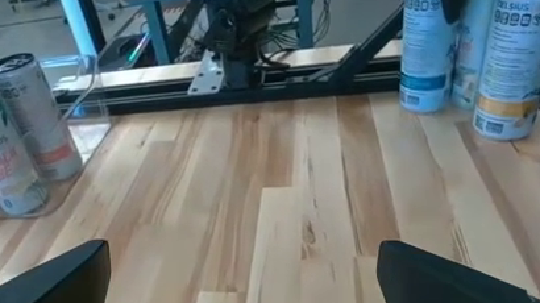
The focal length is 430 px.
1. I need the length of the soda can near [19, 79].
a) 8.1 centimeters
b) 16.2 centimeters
b
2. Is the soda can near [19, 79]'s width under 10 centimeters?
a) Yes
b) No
a
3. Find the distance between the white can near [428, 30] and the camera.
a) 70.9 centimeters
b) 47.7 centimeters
b
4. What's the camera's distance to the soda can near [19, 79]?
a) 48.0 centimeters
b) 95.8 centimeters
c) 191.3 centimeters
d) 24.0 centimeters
a
